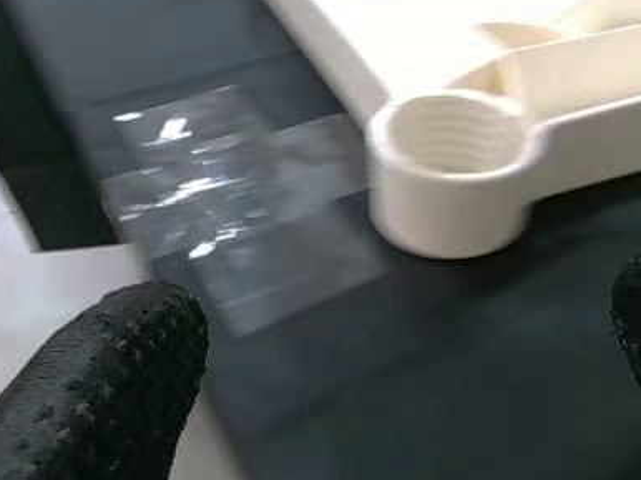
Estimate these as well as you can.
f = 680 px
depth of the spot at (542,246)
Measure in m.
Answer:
0.225m.
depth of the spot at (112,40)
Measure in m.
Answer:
0.361m.
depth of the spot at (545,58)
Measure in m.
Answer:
0.255m.
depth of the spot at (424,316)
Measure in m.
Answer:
0.205m.
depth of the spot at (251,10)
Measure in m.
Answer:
0.381m.
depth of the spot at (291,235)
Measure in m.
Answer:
0.237m.
